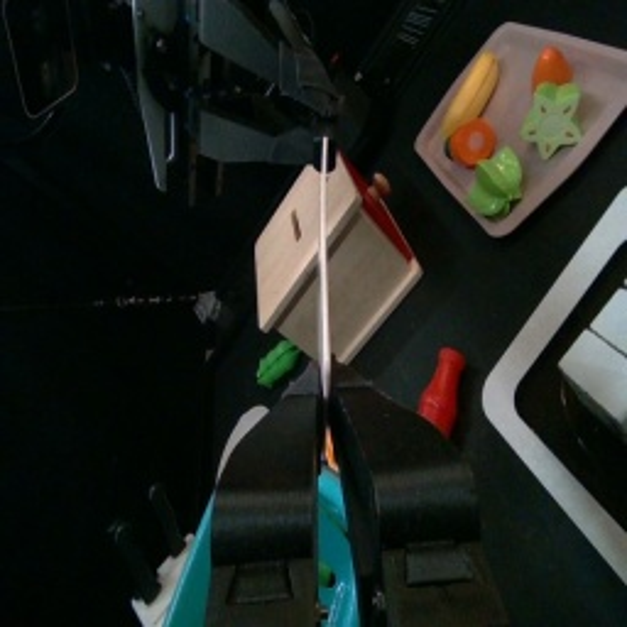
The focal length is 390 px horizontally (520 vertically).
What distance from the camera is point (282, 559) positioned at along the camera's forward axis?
0.229 ft

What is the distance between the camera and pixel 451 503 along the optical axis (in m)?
0.071

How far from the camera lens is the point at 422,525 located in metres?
0.070

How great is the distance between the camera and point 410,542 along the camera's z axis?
7.0 centimetres

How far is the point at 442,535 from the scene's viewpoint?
7.1 centimetres
